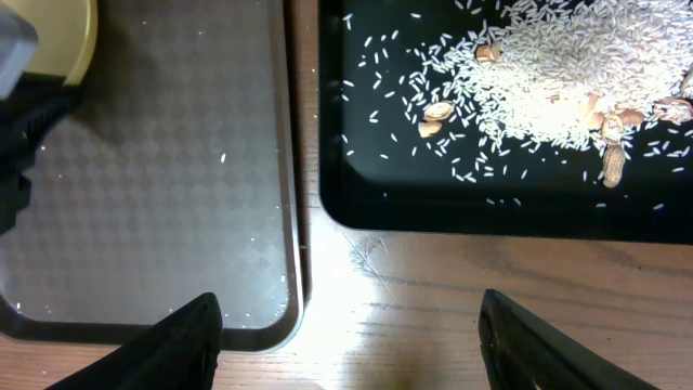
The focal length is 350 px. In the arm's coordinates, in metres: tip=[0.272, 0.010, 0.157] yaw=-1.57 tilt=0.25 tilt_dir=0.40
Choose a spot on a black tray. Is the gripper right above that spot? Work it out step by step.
Black tray: pixel (401, 193)
Going straight down, the gripper lands at: (366, 195)
Error right in the picture ≈ 0.025 m
Error up in the picture ≈ 0.002 m
Picture right, in the arm's axes = (cos(yaw), sin(yaw)) = (cos(-1.57), sin(-1.57)) = (0.001, -1.000)
Picture up, in the arm's axes = (-sin(yaw), cos(yaw)) = (1.000, 0.001)
Move = error right * picture right + error up * picture up = 0.025 * (0.001, -1.000) + 0.002 * (1.000, 0.001) = (0.002, -0.025) m
New position = tip + move = (0.272, 0.010) + (0.002, -0.025) = (0.274, -0.015) m
Distance to move = sqrt(0.002^2 + (-0.025)^2) = 0.025 m
Lined up (within 0.02 m)? 0.025 >= 0.02, so no
